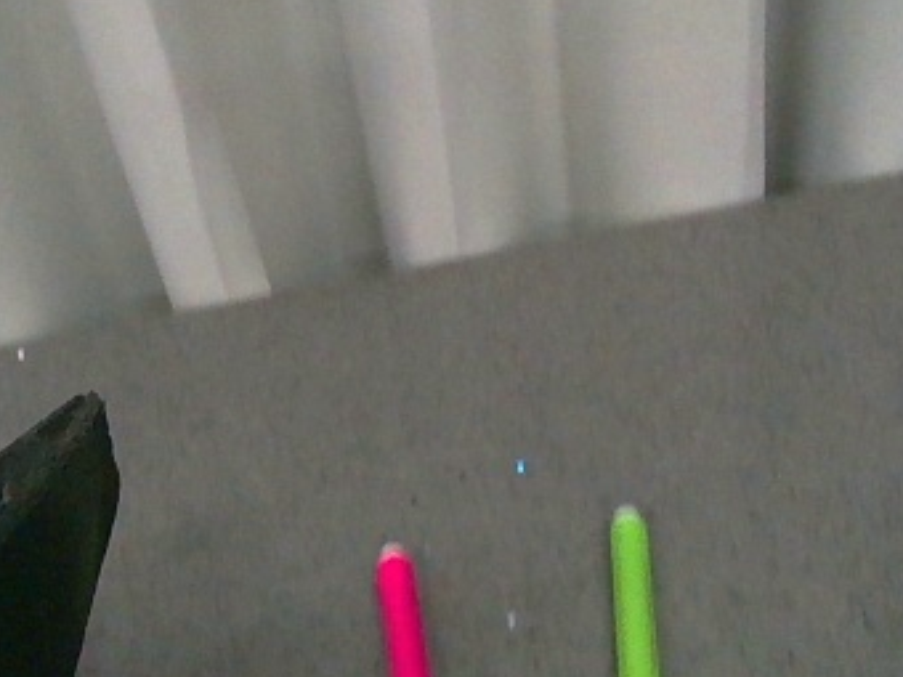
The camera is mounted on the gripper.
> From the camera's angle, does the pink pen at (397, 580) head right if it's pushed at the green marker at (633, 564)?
Yes
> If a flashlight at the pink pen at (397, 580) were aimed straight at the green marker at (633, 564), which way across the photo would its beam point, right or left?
Right
